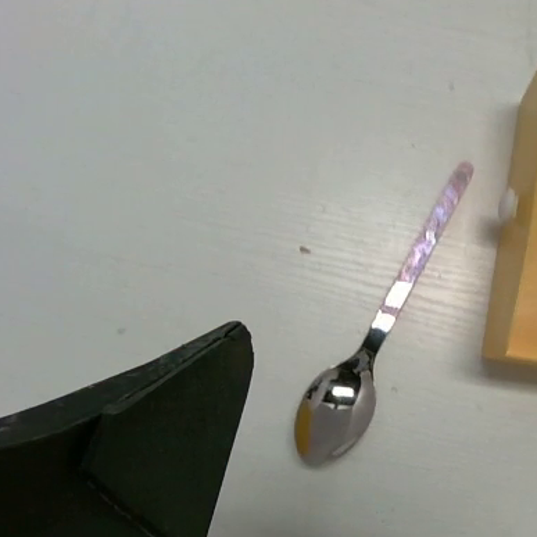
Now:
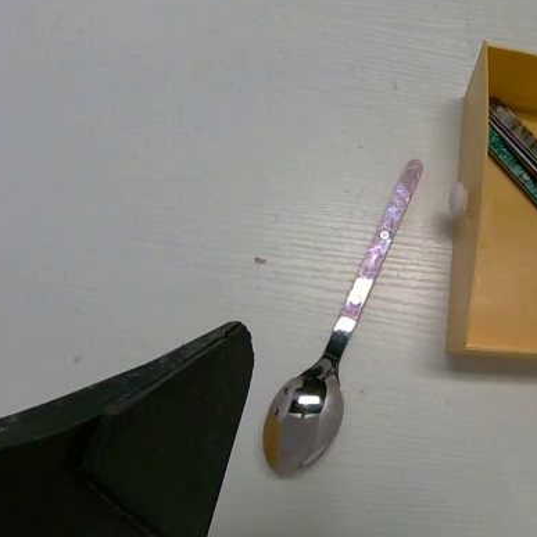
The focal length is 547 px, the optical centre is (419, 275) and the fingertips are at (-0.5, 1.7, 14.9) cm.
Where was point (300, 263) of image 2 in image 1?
[343, 256]
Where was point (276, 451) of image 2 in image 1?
[307, 440]
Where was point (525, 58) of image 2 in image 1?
out of view
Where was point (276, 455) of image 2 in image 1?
[307, 444]
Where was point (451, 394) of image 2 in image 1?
[485, 400]
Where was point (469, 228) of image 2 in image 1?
[517, 235]
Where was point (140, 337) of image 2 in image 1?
[181, 316]
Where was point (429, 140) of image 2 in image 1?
[482, 144]
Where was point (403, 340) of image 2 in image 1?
[440, 342]
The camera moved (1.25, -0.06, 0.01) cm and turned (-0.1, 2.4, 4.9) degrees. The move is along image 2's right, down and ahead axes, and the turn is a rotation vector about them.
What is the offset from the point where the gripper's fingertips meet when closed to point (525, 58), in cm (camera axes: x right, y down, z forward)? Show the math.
In image 1: out of view, so can't triangulate
Depth by eye ~ 33.9 cm
Right of the camera ~ 6.6 cm
Down from the camera ~ -13.6 cm
From the fingertips = (right, down, depth) - fingertips = (6.6, -13.6, 33.9) - (-0.5, 1.7, 14.9) = (7.1, -15.3, 19.0) cm
Would closing now pinch that exact spot? no
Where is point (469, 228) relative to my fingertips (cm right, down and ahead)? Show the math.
In image 1: (517, 235)
Lens distortion: small
Without the rotation = (517, 235) rotated by (0.1, -2.4, -4.9) degrees = (490, 227)
Disparity in x = 490 - 469 = 21 px
Pixels from centre = 490 - 419 = 71 px
Depth = (focal length * move right - pixels from centre * move ahead) / disparity = (547 * 1.25 - 71 * 0.01) / 21 = (683.75 - 0.71) / 21 = 683.04 / 21 = 32.5 cm
Right of the camera = (x - centre x) * depth / focal length = (469 - 419) * 32.5 / 547 = 3.0 cm
Down from the camera = (y - centre y) * depth / focal length = (228 - 275) * 32.5 / 547 = -2.8 cm
From the fingertips = (right, down, depth) - fingertips = (3.0, -2.8, 32.5) - (-0.5, 1.7, 14.9) = (3.5, -4.5, 17.6) cm
Would closing now pinch that exact spot? no
